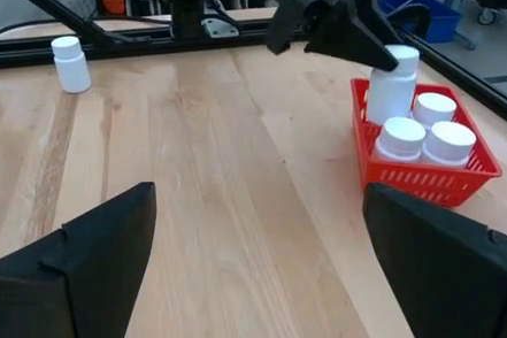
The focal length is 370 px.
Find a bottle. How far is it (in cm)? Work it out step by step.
Location: (393, 84)
Edge pixels: (386, 119), (399, 45)
Span in pixels = sqrt((399 - 386)^2 + (119 - 45)^2) = 75 px
Actual span: about 6.9 cm
Depth = focal length * actual span / span in pixels = 370 * 6.9 / 75 = 34.0 cm
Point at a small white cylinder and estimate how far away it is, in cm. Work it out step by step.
Location: (398, 143)
Edge pixels: (395, 161), (404, 117)
Span in pixels = sqrt((404 - 395)^2 + (161 - 117)^2) = 45 px
Actual span: about 4.2 cm
Depth = focal length * actual span / span in pixels = 370 * 4.2 / 45 = 34.5 cm
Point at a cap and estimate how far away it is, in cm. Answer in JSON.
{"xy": [452, 138], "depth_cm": 32.5}
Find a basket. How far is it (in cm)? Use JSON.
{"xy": [442, 184], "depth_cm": 32.9}
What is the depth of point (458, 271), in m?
0.069
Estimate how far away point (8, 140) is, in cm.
44.2
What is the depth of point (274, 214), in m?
0.348
